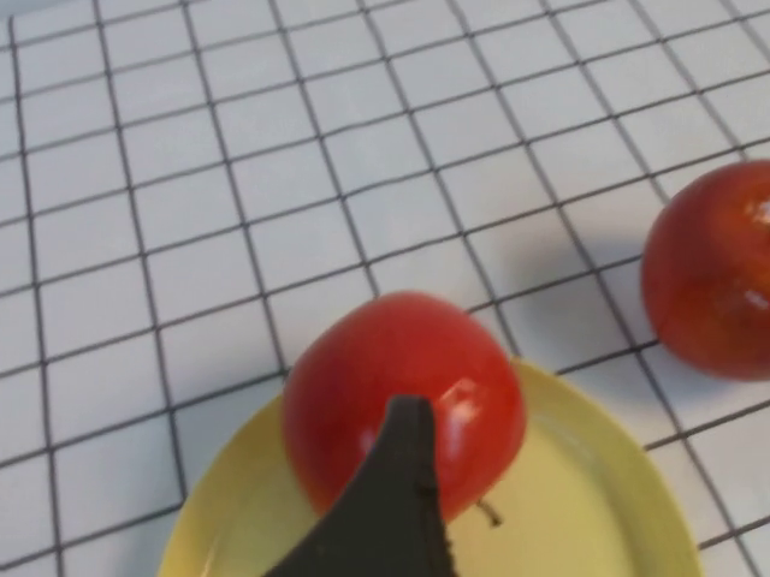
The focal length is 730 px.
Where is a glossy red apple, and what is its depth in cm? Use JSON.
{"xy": [706, 253], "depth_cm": 26.0}
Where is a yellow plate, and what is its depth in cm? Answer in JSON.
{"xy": [586, 507], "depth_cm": 28.1}
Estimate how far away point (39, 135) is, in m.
0.39
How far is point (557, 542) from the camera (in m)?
0.28
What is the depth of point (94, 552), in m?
0.28
